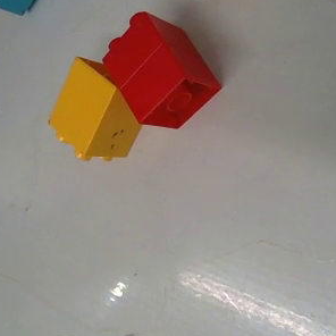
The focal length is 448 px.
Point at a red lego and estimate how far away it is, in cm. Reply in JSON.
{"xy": [162, 68], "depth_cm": 19.0}
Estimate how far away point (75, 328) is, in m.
0.274
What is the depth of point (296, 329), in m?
0.200
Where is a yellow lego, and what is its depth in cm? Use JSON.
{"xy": [94, 110], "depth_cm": 21.2}
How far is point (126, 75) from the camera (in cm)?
20.1
